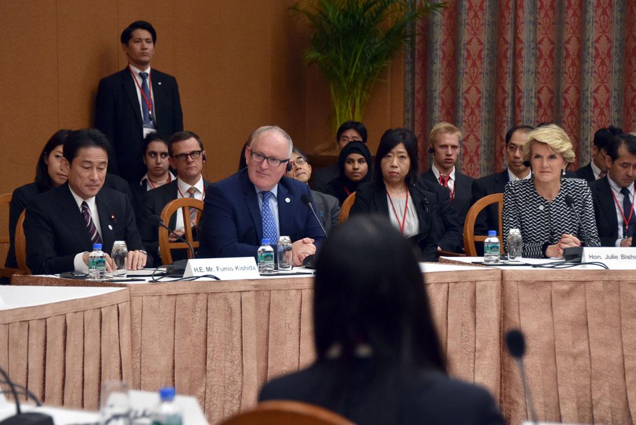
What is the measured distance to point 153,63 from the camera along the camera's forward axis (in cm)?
1264

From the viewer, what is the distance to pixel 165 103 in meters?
11.9

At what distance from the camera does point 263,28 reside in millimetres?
14977

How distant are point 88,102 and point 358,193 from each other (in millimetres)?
3257

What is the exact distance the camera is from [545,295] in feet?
20.5

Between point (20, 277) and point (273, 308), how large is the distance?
42.8 inches

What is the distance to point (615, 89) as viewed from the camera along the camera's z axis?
14500mm

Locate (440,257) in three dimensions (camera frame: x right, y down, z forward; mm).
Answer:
(572, 212, 7480)

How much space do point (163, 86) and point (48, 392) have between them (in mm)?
7039

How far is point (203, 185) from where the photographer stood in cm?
1045

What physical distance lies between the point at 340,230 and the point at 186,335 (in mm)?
3560

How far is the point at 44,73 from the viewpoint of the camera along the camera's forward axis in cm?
1077

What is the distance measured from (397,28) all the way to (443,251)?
18.3ft

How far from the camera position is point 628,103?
14367 millimetres

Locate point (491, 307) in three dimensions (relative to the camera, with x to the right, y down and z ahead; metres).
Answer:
(0.68, 0.37, 6.31)

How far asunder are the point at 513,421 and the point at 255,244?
5.63 feet

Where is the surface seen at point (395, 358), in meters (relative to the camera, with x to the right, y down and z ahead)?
(0.11, 0.21, 2.31)

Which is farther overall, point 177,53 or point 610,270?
point 177,53

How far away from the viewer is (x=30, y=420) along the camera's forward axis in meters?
2.90

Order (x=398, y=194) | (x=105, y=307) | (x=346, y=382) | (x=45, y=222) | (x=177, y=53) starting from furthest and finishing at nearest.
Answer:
(x=177, y=53)
(x=398, y=194)
(x=45, y=222)
(x=105, y=307)
(x=346, y=382)

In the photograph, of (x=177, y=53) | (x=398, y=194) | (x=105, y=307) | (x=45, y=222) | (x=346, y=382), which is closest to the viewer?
(x=346, y=382)

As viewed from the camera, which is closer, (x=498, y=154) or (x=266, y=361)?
(x=266, y=361)

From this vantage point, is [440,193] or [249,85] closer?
[440,193]
